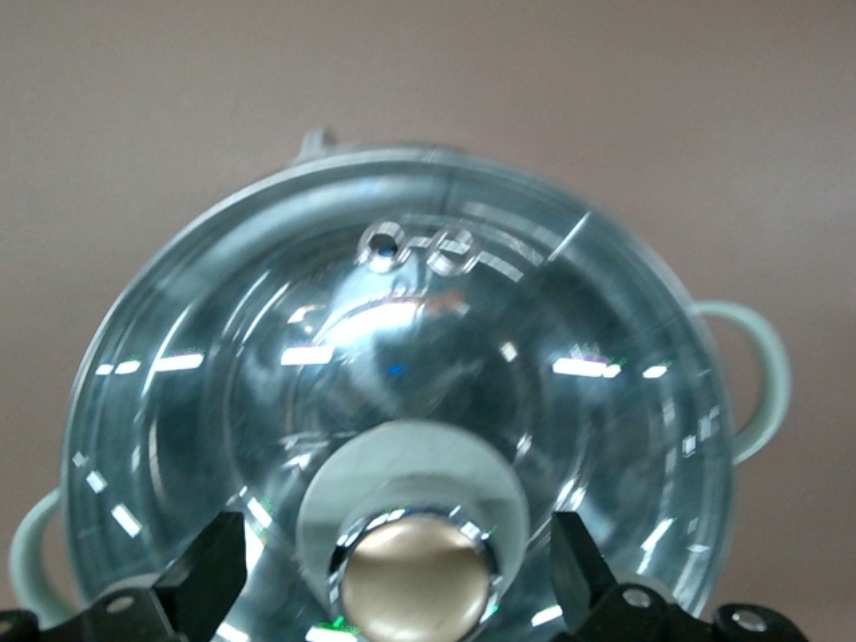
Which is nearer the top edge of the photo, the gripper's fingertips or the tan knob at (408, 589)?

The gripper's fingertips

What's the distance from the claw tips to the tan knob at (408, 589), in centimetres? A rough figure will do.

Approx. 3 cm

